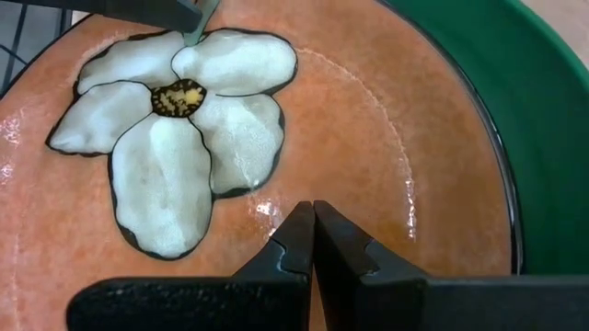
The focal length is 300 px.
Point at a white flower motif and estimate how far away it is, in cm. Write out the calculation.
Pixel: (175, 110)
Endpoints: (110, 182), (270, 35)
Apparent size = sqrt((270 - 110)^2 + (182 - 35)^2) = 217 px
True size: about 10.0 cm
Distance from the camera = focal length * true size / apparent size = 300 * 10.0 / 217 = 13.8 cm
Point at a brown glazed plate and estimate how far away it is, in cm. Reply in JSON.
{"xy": [172, 141], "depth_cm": 13.5}
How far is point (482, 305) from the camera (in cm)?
3.6
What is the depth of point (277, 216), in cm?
11.8
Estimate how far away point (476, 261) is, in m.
0.093
